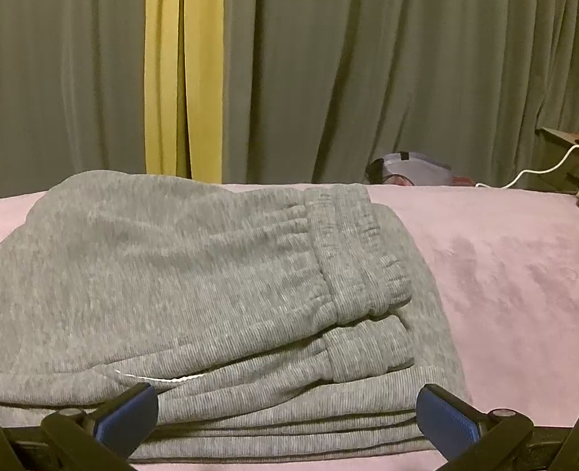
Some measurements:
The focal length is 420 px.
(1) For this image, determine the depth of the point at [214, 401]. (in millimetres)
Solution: 207 mm
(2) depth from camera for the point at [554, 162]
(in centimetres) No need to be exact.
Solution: 130 cm
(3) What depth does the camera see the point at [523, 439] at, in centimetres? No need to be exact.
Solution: 7 cm
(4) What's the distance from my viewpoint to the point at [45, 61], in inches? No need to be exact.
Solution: 45 in
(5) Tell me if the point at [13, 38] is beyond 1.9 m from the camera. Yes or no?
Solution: no
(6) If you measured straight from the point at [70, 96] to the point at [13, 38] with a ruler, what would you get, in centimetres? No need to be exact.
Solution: 33 cm
